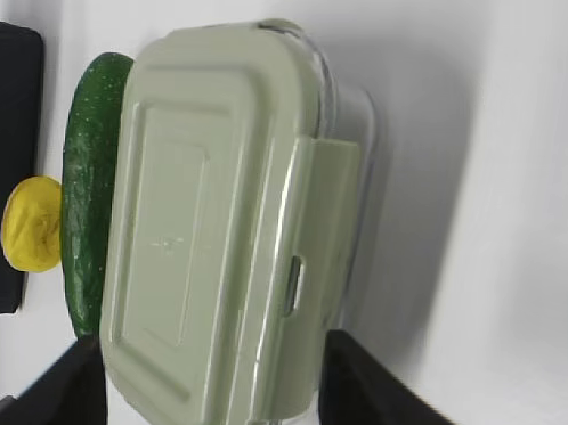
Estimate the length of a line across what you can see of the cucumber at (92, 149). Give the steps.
Real size ≈ 15.0 cm
Edges: (71, 319), (104, 54)
Size in pixels = √((104 − 71)² + (319 − 54)²) = 267 px
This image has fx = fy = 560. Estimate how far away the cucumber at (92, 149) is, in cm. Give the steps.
Depth = focal length × real size ÷ size in pixels = 560 × 15.0 ÷ 267 = 31.5 cm
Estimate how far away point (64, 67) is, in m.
0.405
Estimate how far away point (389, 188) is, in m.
0.197
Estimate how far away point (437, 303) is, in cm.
18.3
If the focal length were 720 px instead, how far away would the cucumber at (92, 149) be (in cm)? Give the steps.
Depth = focal length × real size ÷ size in pixels = 720 × 15.0 ÷ 267 = 40.4 cm
